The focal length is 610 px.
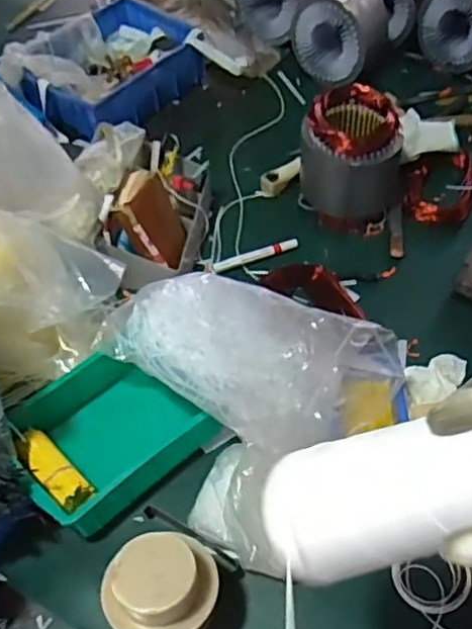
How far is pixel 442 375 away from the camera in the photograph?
83.2 cm

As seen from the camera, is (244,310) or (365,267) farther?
(365,267)

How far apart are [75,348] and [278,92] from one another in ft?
2.416

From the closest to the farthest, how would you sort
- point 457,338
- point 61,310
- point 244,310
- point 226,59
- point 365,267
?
1. point 244,310
2. point 61,310
3. point 457,338
4. point 365,267
5. point 226,59

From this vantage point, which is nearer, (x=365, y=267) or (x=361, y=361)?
(x=361, y=361)

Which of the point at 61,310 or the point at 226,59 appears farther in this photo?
the point at 226,59

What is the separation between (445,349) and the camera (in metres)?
0.874

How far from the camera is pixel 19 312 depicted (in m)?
0.795

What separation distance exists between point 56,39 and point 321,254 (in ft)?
2.238

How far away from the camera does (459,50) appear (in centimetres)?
133.3

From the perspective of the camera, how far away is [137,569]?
22.00 inches

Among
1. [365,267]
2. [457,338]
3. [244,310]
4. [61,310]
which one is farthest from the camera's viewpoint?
[365,267]

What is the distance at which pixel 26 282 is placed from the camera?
79.4cm

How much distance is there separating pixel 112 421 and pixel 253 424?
0.271 meters

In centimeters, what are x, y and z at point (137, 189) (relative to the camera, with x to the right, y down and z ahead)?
(-12.6, -15.9, 90.2)

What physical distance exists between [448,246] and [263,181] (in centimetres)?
33.3

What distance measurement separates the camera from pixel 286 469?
1.274 ft

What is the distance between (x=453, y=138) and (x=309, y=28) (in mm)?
379

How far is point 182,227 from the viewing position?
0.999m

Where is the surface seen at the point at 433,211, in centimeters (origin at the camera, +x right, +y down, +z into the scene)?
(34.8, -17.5, 108.4)

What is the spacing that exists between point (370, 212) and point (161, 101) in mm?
474

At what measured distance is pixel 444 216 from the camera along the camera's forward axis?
1.069m

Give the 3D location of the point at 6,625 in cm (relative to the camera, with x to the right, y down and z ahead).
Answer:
(-26.2, 35.8, 69.3)
